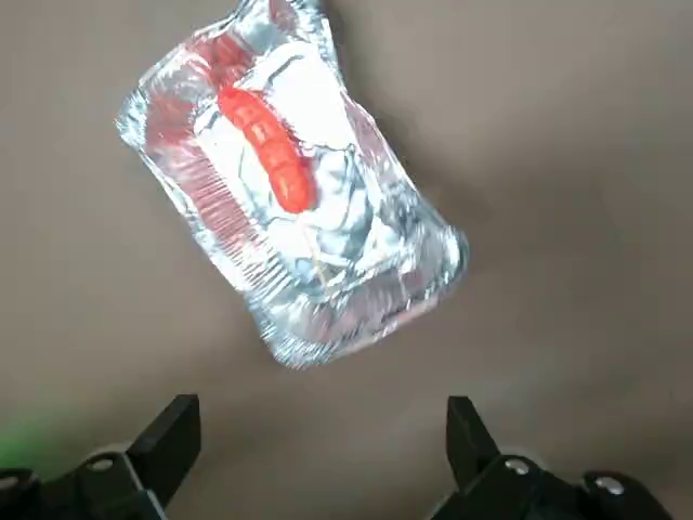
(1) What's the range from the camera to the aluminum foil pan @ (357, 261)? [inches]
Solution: 12.6 in
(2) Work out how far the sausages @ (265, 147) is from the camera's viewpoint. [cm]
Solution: 29.9 cm
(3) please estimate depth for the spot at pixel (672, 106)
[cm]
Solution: 27.6 cm
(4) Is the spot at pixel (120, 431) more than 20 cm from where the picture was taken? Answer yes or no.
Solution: Yes
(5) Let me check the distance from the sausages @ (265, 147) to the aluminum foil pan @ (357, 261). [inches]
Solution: 4.2 in
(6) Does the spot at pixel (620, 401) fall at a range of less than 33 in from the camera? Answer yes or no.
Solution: Yes
